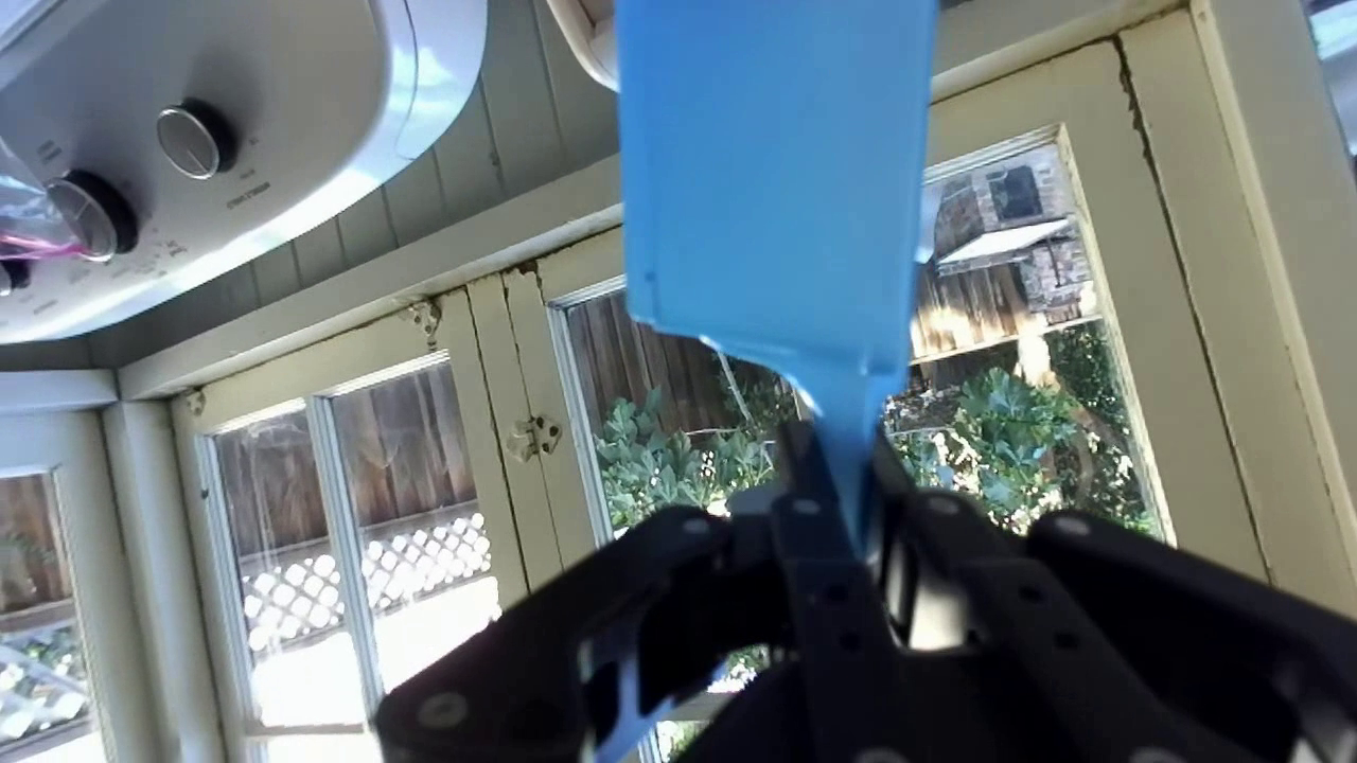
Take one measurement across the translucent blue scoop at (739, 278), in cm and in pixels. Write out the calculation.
Actual size ≈ 5.4 cm
Edges: (627, 278), (914, 278)
Apparent size = 914 - 627 = 287 px
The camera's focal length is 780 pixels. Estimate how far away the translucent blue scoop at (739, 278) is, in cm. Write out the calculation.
Depth = focal length · actual size / apparent size = 780 · 5.4 / 287 = 14.7 cm
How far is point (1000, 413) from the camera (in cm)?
64.5
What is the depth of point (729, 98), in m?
0.139
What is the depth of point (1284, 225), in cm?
49.2
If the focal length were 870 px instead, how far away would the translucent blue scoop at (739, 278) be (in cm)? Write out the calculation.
Depth = focal length · actual size / apparent size = 870 · 5.4 / 287 = 16.4 cm
